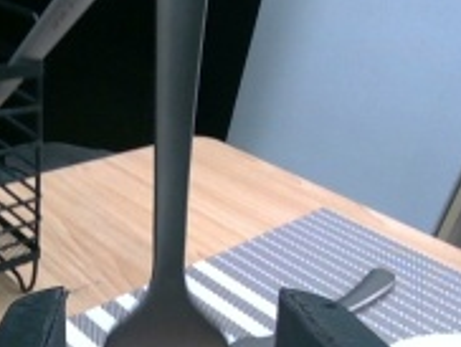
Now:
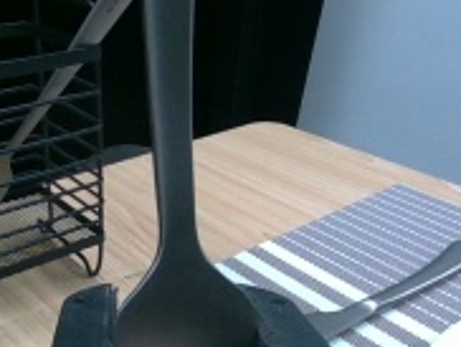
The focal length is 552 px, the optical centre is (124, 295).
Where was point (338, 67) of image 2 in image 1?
[265, 82]
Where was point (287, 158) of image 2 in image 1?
[220, 176]
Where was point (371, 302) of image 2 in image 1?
hidden
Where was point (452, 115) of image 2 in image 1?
[367, 136]
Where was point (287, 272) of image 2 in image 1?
[220, 294]
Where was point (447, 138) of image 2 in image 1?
[362, 157]
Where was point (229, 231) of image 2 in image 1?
hidden
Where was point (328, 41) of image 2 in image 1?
[257, 57]
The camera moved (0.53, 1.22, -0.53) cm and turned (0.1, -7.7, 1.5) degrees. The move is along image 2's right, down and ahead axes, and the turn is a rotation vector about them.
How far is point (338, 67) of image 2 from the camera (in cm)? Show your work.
In image 1: (265, 82)
Lens distortion: small
Without the rotation = (265, 82) rotated by (-0.1, 7.7, -1.5) degrees = (341, 69)
Disparity in x = 341 - 338 = 3 px, too small to triangulate
Depth by eye: about 150.5 cm
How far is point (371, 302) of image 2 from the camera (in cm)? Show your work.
In image 1: hidden, so can't triangulate
Depth by eye: about 30.0 cm
